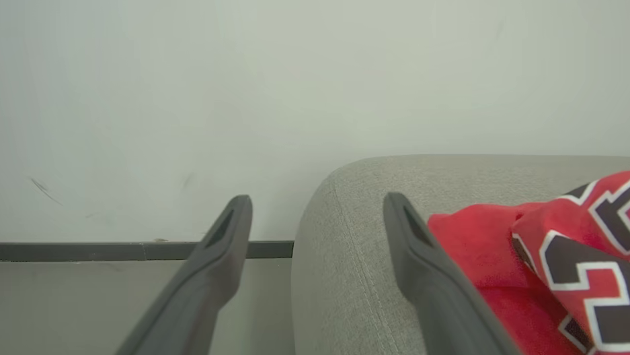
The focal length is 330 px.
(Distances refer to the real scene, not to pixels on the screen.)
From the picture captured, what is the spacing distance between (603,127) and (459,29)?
1.273 feet

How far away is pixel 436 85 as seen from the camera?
0.617 m

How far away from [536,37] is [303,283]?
563 mm

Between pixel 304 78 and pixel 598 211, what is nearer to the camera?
pixel 598 211

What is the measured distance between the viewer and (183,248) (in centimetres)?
72.0

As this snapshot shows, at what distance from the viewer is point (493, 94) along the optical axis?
0.635m

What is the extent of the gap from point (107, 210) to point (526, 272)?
2.364 feet

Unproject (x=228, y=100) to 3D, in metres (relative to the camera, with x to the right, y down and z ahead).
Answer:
(-0.149, -0.131, 0.588)

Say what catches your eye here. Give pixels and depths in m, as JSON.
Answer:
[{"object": "seat", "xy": [354, 301], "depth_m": 0.263}, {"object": "pale wall", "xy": [138, 53], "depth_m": 0.537}]

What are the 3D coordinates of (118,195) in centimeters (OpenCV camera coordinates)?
(-39.0, 3.4, 64.5)

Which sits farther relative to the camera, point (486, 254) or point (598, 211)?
point (486, 254)

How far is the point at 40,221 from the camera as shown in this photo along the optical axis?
2.126 feet

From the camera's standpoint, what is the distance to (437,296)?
0.238ft

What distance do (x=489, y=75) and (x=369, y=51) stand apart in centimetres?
22.1

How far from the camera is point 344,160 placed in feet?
2.198

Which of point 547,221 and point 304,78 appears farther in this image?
point 304,78

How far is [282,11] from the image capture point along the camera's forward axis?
53.5cm

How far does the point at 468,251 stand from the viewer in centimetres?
20.0
